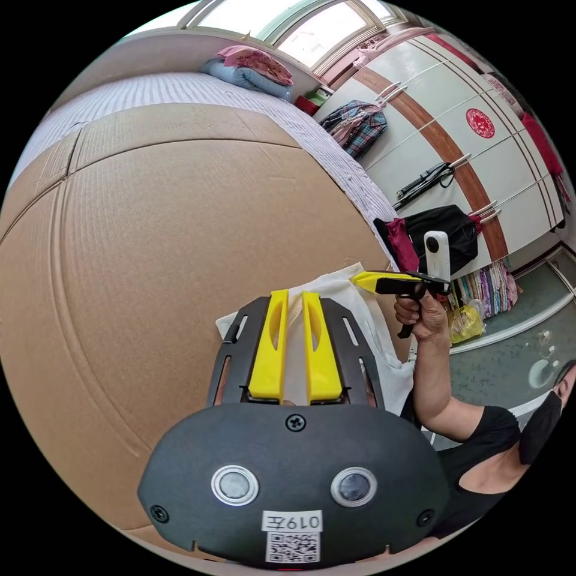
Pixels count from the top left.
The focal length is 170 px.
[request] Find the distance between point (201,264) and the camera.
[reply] 23.2 cm.
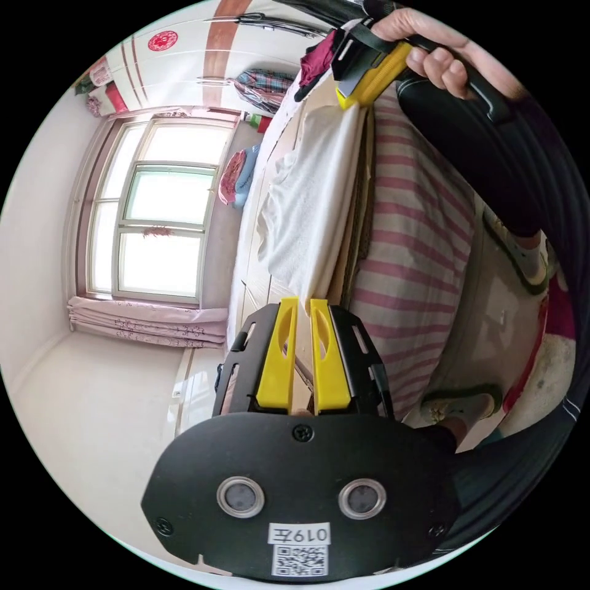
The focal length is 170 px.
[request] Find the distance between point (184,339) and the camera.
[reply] 254.5 cm.
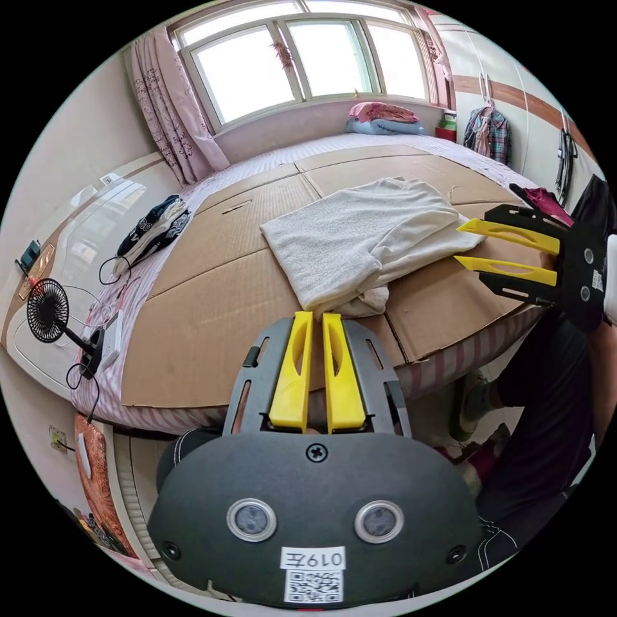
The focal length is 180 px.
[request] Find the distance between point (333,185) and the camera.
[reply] 56.0 cm.
